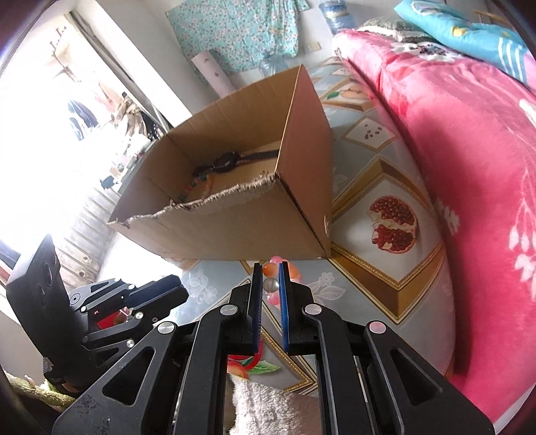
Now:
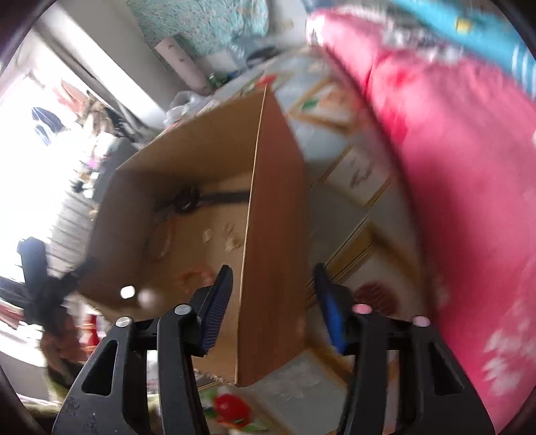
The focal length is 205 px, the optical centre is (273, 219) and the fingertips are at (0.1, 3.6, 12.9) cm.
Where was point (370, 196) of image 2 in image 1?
[381, 143]
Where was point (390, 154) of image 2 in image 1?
[398, 126]
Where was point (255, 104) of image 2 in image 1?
[291, 78]
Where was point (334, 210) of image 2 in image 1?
[352, 153]
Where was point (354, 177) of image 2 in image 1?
[368, 132]
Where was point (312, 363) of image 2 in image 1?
[337, 275]
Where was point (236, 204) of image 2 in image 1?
[271, 158]
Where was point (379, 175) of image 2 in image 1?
[387, 132]
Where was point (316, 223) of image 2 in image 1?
[338, 162]
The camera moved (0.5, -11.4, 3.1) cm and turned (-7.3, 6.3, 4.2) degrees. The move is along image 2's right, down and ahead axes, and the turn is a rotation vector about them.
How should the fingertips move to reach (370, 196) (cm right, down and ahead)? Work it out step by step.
Match in image 1: (381, 143)
Lens distortion: too large to triangulate
Estimated depth ≈ 19.9 cm
Right of the camera ≈ 10.3 cm
Down from the camera ≈ -2.4 cm
Offset = (right, down, depth) − fingertips = (10.3, -2.4, 19.9) − (0.1, 3.6, 12.9) = (10.2, -6.0, 7.0) cm
If I closed now, would that point be between the fingertips? no
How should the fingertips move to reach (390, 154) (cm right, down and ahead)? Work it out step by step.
Match in image 1: (398, 126)
Lens distortion: too large to triangulate
Estimated depth ≈ 23.5 cm
Right of the camera ≈ 15.9 cm
Down from the camera ≈ -8.7 cm
Offset = (right, down, depth) − fingertips = (15.9, -8.7, 23.5) − (0.1, 3.6, 12.9) = (15.8, -12.3, 10.6) cm
If I closed now, would that point be between the fingertips? no
